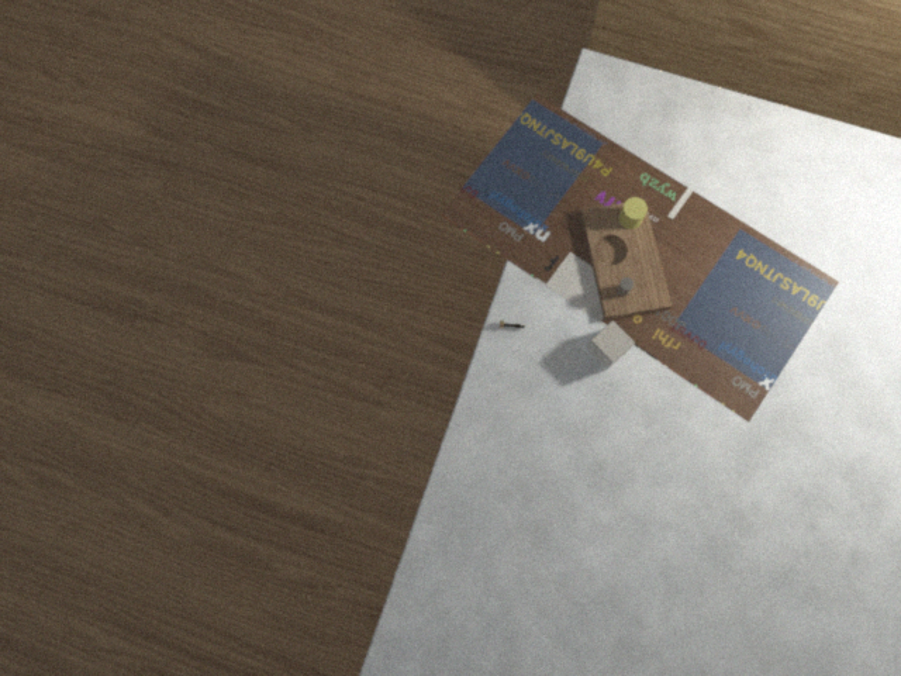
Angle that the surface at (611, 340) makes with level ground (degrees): 0
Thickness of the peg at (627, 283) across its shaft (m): 0.02
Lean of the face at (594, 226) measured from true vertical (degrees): 89
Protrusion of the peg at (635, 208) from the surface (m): 0.04
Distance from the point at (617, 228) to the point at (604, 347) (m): 0.19
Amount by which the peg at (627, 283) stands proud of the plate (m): 0.03
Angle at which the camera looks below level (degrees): 75
